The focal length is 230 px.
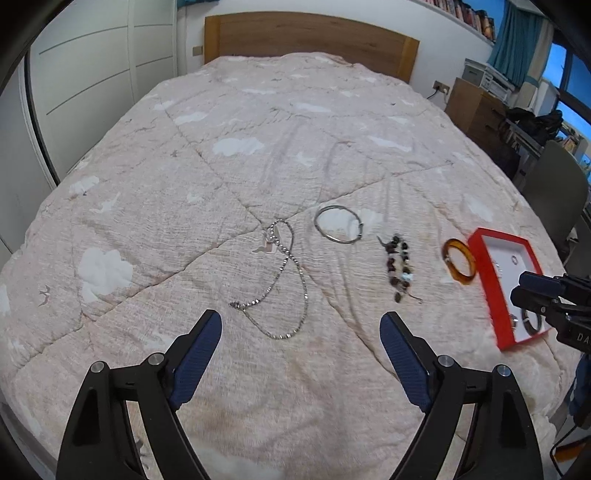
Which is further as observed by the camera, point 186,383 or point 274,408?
point 274,408

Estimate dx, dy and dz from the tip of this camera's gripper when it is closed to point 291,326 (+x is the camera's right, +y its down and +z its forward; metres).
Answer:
(-0.009, 0.039, 0.085)

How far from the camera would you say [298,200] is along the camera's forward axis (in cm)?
31.5

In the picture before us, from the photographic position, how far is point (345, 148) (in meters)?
0.437

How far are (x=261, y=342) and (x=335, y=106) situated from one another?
0.733m

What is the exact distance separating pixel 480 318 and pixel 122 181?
2.052 ft

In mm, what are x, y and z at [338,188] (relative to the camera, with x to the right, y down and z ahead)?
(60, -98, 344)

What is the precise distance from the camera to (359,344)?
0.211 meters

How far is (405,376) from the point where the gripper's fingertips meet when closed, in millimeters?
72

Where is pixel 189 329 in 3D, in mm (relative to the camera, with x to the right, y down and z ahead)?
(-111, 78, 199)

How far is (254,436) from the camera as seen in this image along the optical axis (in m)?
0.150

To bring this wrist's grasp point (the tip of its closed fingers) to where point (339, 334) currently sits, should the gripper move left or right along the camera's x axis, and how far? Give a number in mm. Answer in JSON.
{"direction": "right", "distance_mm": 39}

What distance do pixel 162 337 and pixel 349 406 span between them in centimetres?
19.6

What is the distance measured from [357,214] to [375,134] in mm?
356

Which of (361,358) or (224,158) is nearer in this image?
(361,358)

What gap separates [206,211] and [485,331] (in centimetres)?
41.9

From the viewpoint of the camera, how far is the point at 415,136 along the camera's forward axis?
59.9 centimetres

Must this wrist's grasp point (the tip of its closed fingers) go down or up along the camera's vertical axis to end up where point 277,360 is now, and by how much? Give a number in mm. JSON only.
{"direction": "down", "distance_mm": 68}

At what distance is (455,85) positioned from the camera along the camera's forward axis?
117.4cm

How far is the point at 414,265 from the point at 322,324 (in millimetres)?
149

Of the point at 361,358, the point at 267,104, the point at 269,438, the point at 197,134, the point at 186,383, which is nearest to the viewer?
the point at 186,383

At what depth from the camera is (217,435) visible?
0.145 meters

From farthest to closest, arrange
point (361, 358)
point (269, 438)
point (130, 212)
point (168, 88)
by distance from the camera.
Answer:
1. point (168, 88)
2. point (130, 212)
3. point (361, 358)
4. point (269, 438)

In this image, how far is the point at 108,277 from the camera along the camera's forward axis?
20.6 centimetres

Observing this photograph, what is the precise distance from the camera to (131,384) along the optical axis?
0.176ft

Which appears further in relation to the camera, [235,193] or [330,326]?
[235,193]

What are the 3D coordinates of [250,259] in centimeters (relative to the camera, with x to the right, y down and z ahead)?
(-5.4, 0.8, 24.6)
